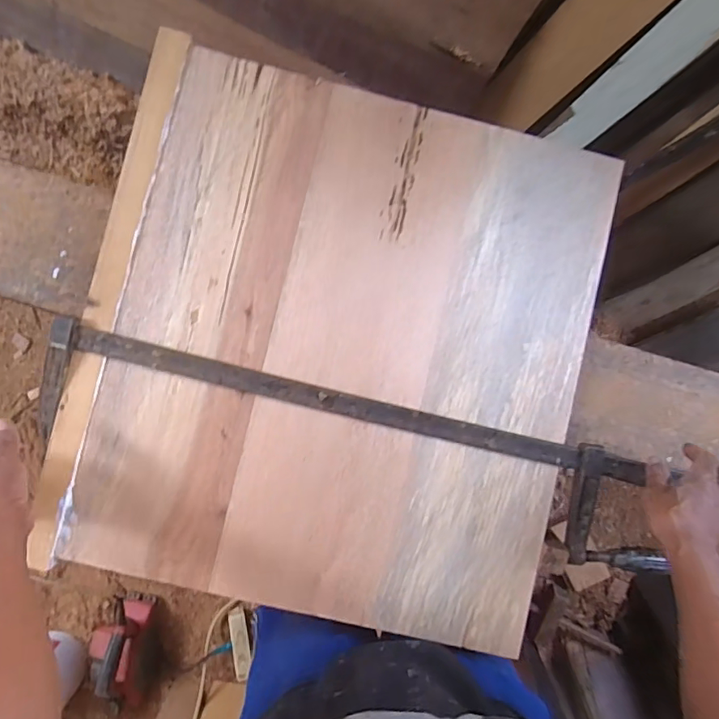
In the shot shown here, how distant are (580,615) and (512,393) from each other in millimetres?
927

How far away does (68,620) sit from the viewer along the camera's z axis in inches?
48.74

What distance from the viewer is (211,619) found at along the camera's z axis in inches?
49.85

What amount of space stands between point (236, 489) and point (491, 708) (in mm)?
384

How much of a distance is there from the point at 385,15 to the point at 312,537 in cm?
78.4

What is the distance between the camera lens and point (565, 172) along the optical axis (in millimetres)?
678

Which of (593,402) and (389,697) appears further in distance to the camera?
(593,402)

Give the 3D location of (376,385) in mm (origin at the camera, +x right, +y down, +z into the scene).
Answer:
(23, 35, 662)

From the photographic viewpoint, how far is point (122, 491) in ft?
2.086

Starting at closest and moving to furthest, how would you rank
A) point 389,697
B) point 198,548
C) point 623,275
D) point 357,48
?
point 389,697 → point 198,548 → point 357,48 → point 623,275

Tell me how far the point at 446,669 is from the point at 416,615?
0.302ft

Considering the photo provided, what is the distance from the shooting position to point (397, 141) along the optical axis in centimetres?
67.2

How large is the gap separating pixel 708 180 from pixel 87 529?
1047 millimetres

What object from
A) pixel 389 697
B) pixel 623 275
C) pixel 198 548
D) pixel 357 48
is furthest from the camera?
pixel 623 275

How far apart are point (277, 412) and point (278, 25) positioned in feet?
2.153

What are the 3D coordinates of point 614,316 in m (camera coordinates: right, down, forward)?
(0.589, -0.098, 1.143)

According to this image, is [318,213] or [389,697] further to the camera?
[318,213]

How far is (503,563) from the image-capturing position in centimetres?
66.1

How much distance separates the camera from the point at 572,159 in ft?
2.227

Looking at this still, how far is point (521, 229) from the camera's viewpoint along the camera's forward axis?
26.46 inches

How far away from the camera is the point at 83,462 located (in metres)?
0.631

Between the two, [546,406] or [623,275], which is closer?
[546,406]

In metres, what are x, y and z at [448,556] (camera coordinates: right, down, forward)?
(0.118, 0.261, 0.655)
